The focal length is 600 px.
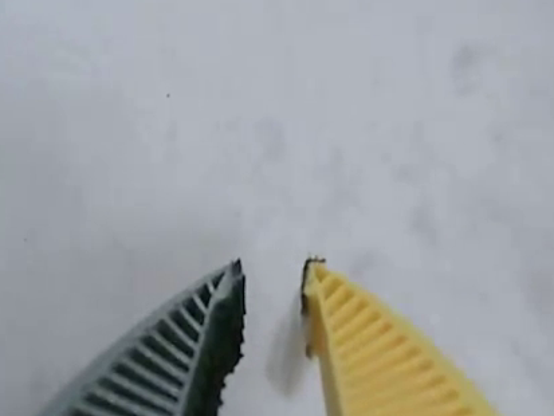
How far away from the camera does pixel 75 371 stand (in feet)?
0.58

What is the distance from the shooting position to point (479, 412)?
0.302 feet

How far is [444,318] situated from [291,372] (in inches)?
1.81

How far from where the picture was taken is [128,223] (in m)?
0.20

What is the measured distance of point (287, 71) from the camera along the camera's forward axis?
0.22 metres

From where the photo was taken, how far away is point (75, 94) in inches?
8.63

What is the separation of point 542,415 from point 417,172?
3.04 inches

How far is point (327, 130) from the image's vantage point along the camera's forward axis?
205 mm

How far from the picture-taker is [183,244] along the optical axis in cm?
19.1

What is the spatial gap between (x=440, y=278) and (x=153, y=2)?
152 millimetres

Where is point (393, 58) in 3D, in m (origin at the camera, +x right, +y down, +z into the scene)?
(0.042, -0.054, 0.216)

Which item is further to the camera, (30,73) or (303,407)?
(30,73)

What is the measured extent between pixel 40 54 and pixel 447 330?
6.90 inches

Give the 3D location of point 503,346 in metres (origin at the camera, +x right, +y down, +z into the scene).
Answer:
(0.063, 0.038, 0.170)

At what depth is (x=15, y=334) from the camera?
0.600 feet

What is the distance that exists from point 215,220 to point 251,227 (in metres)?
0.01

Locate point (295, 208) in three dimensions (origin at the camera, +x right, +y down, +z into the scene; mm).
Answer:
(6, 0, 193)

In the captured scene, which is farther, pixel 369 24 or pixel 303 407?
pixel 369 24

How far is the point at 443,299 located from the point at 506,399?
0.03 m

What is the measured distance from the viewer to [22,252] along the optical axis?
194 mm
